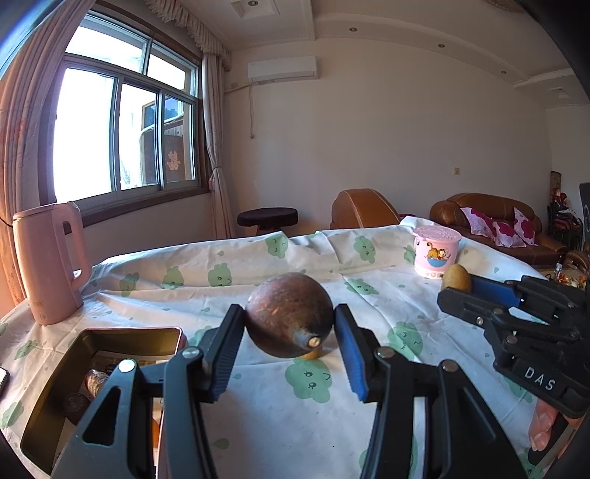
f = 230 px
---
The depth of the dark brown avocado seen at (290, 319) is 0.3 feet.
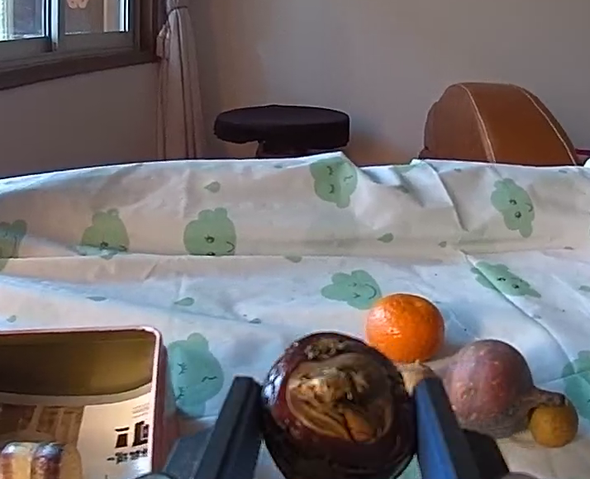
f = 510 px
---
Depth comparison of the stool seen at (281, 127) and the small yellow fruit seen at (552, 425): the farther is the stool.
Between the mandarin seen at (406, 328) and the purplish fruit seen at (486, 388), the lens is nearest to the purplish fruit.
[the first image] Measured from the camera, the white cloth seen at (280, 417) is 0.5 feet away.
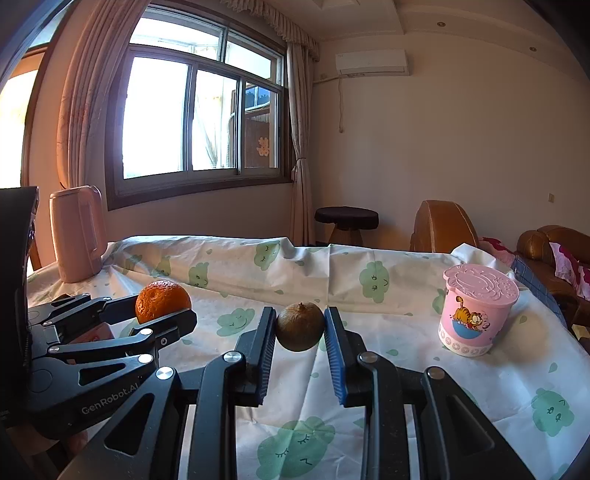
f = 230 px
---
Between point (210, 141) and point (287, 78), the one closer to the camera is point (210, 141).
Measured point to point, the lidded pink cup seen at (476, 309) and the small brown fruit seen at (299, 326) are 0.6 feet apart.
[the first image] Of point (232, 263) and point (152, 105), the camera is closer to point (232, 263).
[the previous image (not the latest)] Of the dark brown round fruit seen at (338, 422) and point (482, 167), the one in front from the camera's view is the dark brown round fruit seen at (338, 422).
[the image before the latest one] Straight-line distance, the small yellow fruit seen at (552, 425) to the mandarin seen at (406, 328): 0.3 feet.
